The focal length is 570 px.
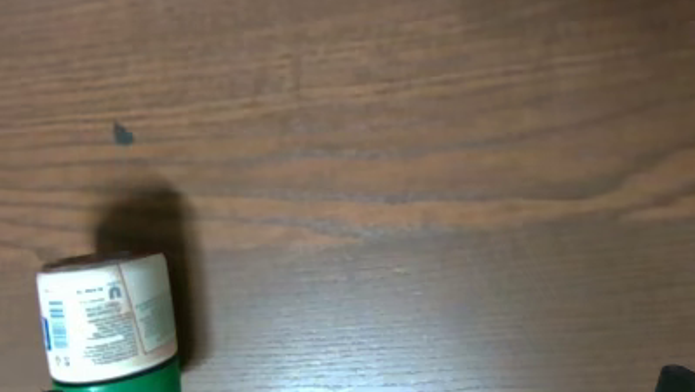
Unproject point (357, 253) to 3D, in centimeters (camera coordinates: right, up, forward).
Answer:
(0.6, -3.3, 32.1)

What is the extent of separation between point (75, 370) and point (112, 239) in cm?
9.2

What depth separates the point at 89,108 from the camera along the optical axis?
13.68 inches

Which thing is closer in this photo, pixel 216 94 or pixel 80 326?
pixel 80 326

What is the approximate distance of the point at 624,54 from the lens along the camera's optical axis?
0.974ft

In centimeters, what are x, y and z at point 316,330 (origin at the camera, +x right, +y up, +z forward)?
(-1.8, -7.8, 32.6)

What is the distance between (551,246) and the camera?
30.4 cm

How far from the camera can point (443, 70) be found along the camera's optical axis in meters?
0.312

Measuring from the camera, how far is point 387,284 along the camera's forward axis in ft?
1.046

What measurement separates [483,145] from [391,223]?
0.066 meters

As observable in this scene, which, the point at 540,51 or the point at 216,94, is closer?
the point at 540,51

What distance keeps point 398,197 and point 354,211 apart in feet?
0.085

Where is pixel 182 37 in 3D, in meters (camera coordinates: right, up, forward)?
(-0.097, 0.093, 0.337)

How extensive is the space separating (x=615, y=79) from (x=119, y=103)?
28.2 cm

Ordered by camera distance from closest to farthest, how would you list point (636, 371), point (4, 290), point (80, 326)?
point (80, 326) < point (636, 371) < point (4, 290)

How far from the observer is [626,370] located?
29.8 cm

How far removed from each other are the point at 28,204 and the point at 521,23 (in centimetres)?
31.4

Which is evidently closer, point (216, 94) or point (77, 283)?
point (77, 283)

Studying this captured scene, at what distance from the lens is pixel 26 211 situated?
0.356 m

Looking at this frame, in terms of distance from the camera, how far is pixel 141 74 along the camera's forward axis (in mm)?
341

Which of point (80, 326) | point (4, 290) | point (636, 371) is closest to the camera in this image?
point (80, 326)

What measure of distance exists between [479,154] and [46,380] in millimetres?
304

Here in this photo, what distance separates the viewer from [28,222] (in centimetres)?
35.6
